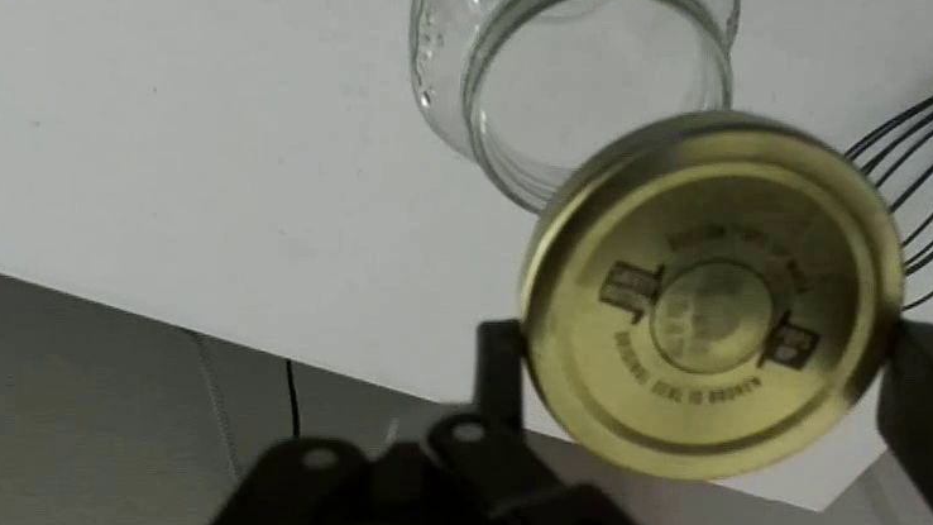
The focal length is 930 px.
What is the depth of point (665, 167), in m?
0.153
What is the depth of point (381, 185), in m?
0.405
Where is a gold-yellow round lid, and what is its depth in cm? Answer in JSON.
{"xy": [712, 273], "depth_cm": 16.2}
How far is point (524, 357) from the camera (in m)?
0.154
